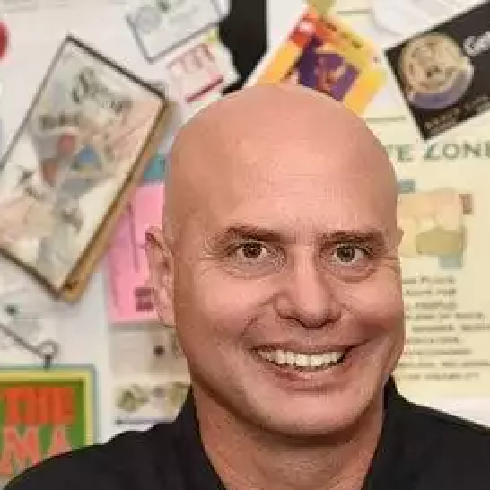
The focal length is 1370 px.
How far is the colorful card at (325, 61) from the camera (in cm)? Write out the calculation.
Edges: (280, 43), (370, 103)
Real size ≈ 10.9 cm
Apparent size = √((370 − 280)² + (103 − 43)²) = 108 px
Distance from the camera = focal length × real size / apparent size = 1370 × 10.9 / 108 = 138.3 cm
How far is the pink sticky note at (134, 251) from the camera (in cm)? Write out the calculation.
Edges: (137, 187), (129, 323)
Real size ≈ 14.1 cm
Apparent size = √((137 − 129)² + (323 − 187)²) = 136 px
Distance from the camera = focal length × real size / apparent size = 1370 × 14.1 / 136 = 142.0 cm
